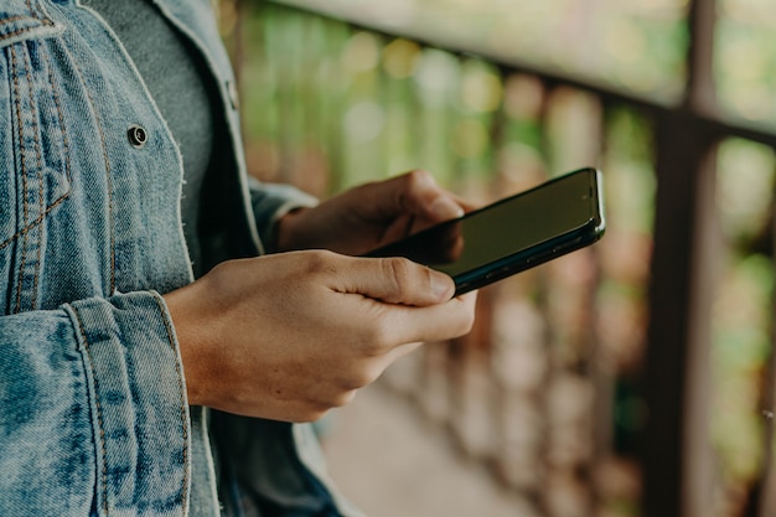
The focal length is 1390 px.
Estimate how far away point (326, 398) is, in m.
0.607
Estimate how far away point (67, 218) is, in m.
0.571
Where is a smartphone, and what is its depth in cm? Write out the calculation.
Position in the image: (511, 233)
Endpoints: (367, 256), (603, 201)
Size in pixels = √((603 - 367)² + (256 - 201)²) = 242 px
True size ≈ 11.5 cm
Depth = focal length · true size / size in pixels = 1390 · 11.5 / 242 = 66.1 cm
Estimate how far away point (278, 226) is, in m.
0.761
